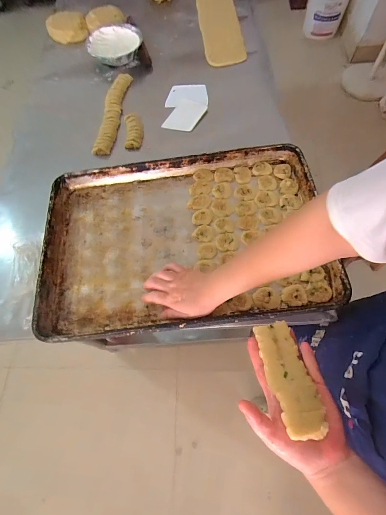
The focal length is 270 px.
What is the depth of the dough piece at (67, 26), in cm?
85.6
